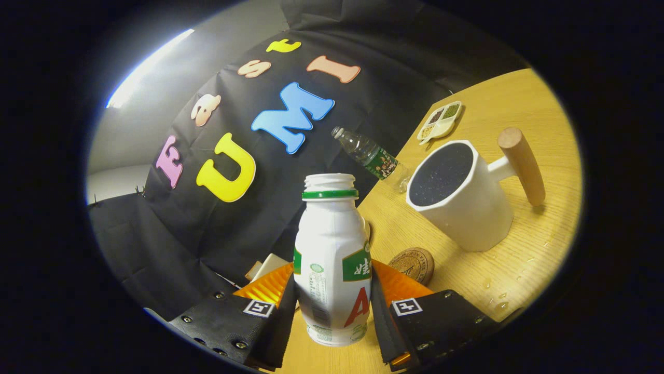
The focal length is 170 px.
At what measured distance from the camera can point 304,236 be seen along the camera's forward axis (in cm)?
10.4

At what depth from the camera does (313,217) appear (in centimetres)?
10.4

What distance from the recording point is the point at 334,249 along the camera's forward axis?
0.094m

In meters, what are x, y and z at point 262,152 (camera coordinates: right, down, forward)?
(-0.342, -0.213, 0.696)

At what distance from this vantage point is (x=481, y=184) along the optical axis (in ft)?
0.266

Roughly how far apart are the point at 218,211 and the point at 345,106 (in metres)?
0.855

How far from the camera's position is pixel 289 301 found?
0.086 meters

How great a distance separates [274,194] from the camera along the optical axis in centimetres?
71.4

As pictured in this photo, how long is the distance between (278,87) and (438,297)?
984 millimetres

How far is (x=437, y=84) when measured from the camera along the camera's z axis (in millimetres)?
688

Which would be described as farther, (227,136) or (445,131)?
(227,136)

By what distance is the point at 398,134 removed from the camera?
2.396 ft

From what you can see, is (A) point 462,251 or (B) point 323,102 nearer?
(A) point 462,251

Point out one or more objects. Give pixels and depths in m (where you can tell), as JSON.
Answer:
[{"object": "white bottle", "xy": [332, 250], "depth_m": 0.094}, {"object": "white faceted cup", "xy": [459, 200], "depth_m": 0.085}, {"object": "clear plastic water bottle", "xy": [372, 157]}, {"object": "wooden table", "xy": [519, 250]}, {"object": "small white divided dish", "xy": [440, 122], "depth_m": 0.390}, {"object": "wooden handle", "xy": [521, 165]}]

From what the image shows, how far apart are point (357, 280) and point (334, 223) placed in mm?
45

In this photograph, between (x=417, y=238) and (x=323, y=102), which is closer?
(x=417, y=238)

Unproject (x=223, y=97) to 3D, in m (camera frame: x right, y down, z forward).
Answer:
(-0.650, -0.622, 0.646)

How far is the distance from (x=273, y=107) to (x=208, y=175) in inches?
19.80
